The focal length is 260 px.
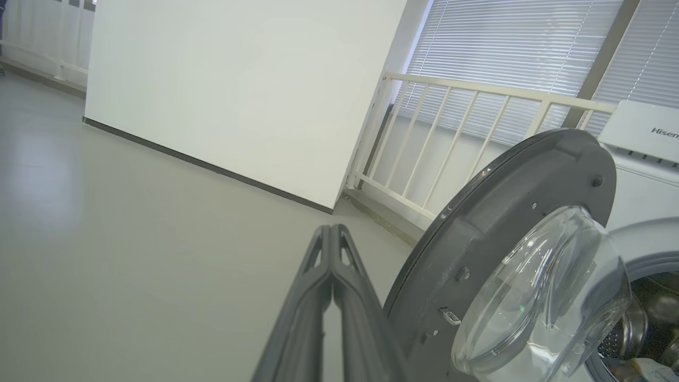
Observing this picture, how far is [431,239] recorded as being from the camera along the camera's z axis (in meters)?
0.246

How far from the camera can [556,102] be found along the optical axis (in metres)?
1.150

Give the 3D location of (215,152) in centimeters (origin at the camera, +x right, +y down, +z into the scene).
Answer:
(-77.1, -20.4, 164.7)

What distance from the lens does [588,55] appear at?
1.074 m

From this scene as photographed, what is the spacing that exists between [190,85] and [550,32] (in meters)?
1.947

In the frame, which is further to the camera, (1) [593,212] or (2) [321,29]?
(2) [321,29]

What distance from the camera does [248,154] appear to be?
163.0cm

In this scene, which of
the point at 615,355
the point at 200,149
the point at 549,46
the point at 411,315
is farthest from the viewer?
the point at 200,149

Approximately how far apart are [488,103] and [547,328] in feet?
4.539

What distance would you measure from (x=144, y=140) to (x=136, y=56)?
515 millimetres

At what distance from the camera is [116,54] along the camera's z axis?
155.2 cm

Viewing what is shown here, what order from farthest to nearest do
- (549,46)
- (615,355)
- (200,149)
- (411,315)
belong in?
(200,149) → (549,46) → (615,355) → (411,315)

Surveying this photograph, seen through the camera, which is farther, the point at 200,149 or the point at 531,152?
the point at 200,149

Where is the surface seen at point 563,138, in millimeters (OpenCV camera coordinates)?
(236, -48, 262)

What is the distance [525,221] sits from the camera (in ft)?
0.819

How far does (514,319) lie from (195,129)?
1.797 metres

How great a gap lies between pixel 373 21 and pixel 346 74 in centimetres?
30.5

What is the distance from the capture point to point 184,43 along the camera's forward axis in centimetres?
150.4

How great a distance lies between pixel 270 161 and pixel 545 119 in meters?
1.473

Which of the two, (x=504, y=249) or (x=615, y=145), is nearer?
(x=504, y=249)

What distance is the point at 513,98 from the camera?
4.230ft

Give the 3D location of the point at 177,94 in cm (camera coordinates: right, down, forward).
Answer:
(-97.7, -55.7, 157.6)

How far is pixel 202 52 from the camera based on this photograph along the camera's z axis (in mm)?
1508
